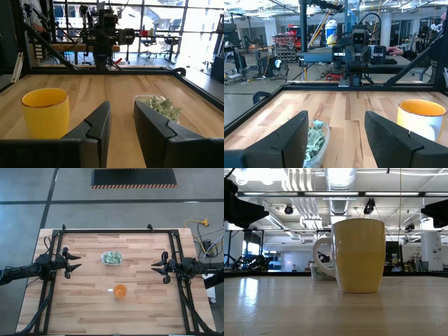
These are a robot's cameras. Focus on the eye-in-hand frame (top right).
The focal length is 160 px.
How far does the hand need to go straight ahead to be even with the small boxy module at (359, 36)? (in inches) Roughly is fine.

~17 inches

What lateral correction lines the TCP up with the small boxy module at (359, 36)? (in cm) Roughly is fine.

10 centimetres to the right

